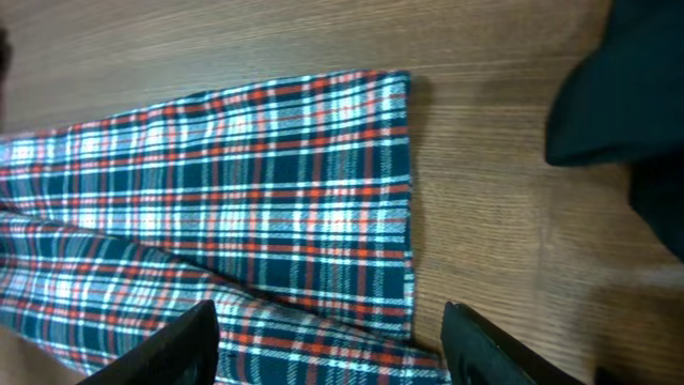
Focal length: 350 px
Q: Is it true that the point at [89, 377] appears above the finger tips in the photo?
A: No
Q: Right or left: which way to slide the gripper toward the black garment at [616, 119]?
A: Right
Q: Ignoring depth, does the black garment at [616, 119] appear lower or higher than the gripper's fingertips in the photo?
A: Higher
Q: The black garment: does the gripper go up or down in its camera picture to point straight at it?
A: Up
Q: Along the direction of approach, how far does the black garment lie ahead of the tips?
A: Approx. 0.05 m
